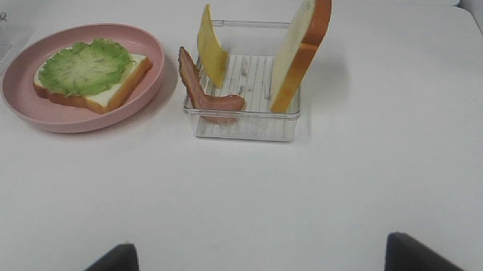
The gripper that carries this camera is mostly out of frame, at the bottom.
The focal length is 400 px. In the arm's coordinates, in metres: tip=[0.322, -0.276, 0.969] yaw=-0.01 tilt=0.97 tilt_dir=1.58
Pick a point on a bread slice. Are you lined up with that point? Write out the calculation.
Bread slice: pixel (307, 30)
Spot straight below the gripper: below the picture
Error right in the picture ~ 0.056 m
Error up in the picture ~ 0.311 m
Picture right, in the arm's axes = (cos(yaw), sin(yaw)) = (cos(-0.01), sin(-0.01)) = (1.000, -0.010)
Picture up, in the arm's axes = (-sin(yaw), cos(yaw)) = (0.010, 1.000)
Move = error right * picture right + error up * picture up = 0.056 * (1.000, -0.010) + 0.311 * (0.010, 1.000) = (0.059, 0.310) m
New position = tip + move = (0.322, -0.276) + (0.059, 0.310) = (0.381, 0.034) m
Length of the move = sqrt(0.059**2 + 0.310**2) = 0.316 m
Lined up (within 0.02 m)? 0.316 >= 0.02, so no
